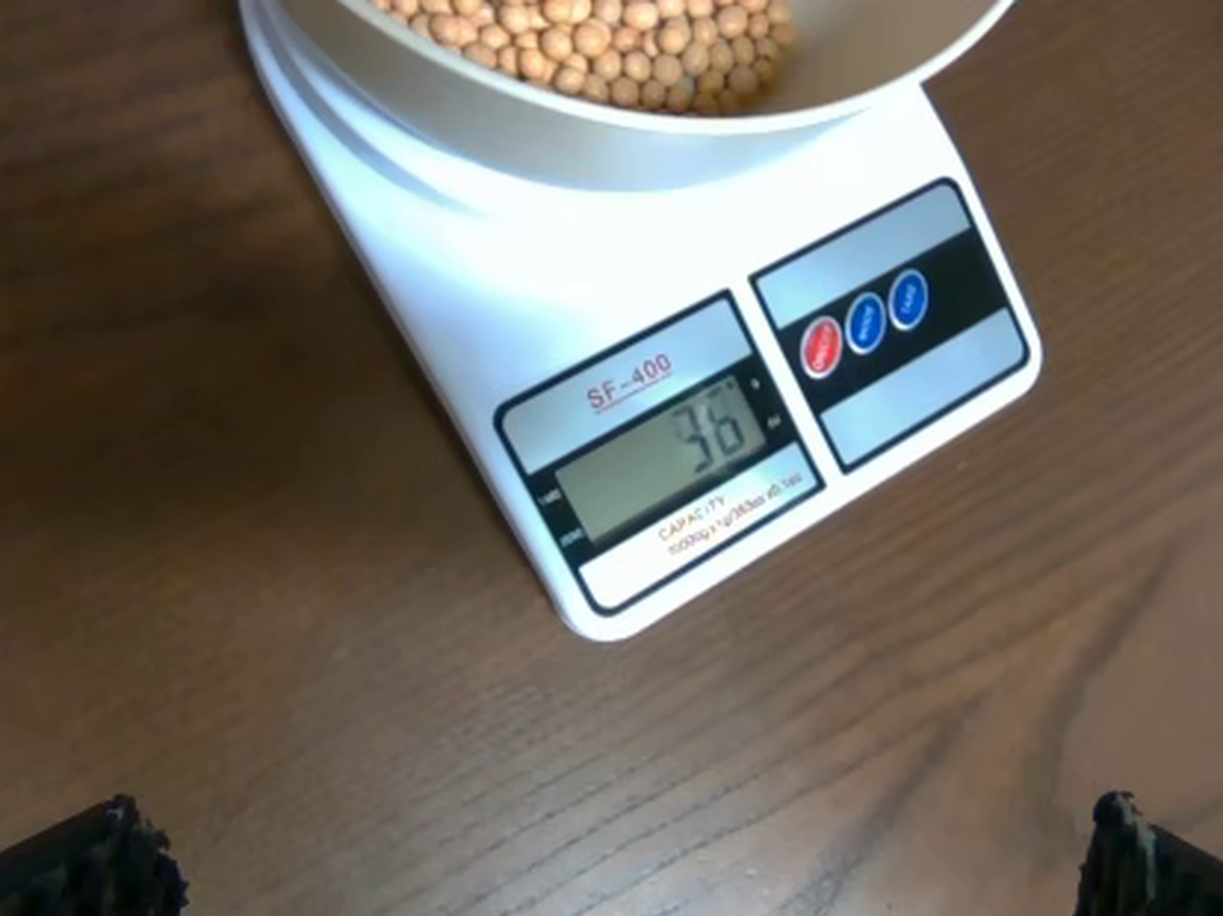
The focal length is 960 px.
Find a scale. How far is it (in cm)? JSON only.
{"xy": [707, 350], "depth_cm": 23.2}
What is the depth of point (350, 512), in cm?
22.6
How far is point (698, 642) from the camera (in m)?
0.244
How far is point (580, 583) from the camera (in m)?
0.221
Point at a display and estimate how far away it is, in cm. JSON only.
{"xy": [695, 441], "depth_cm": 23.1}
